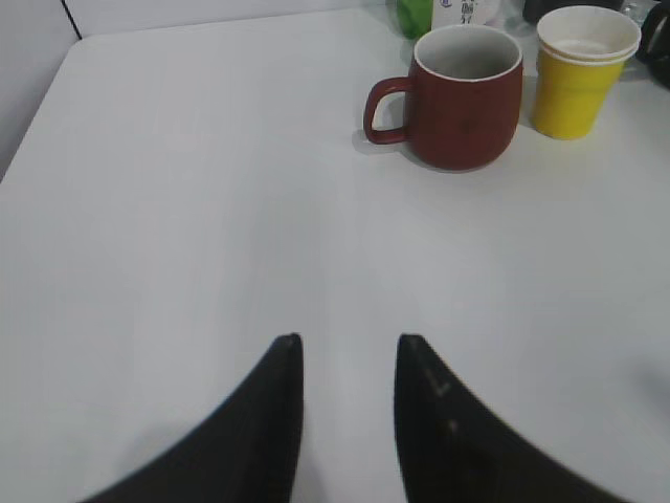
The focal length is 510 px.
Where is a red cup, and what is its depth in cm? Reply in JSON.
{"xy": [464, 84], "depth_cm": 34.2}
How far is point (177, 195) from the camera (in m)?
0.412
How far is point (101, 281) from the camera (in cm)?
35.9
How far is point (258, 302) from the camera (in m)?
0.338
